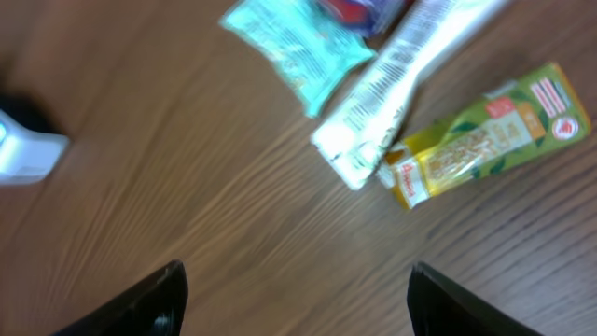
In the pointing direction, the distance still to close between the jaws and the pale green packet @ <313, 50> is 22 cm.
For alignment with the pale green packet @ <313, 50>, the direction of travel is right.
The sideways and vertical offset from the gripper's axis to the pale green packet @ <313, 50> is 1 cm to the right and 5 cm up.
